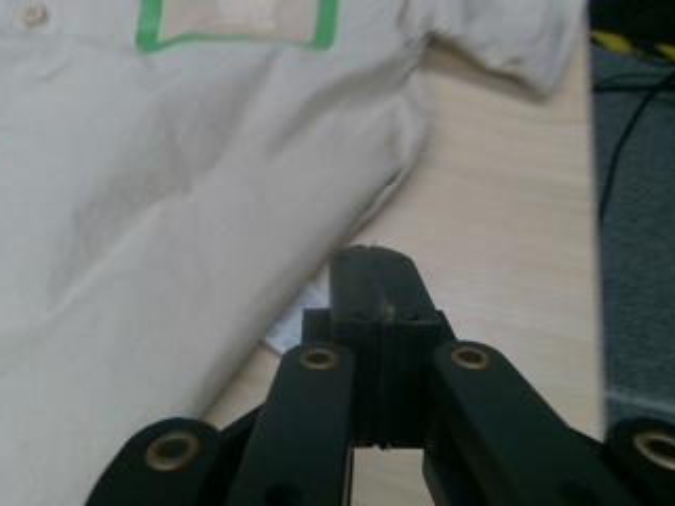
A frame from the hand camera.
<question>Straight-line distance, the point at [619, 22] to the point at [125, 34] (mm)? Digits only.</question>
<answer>1429</answer>
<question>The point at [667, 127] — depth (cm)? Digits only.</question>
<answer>110.8</answer>
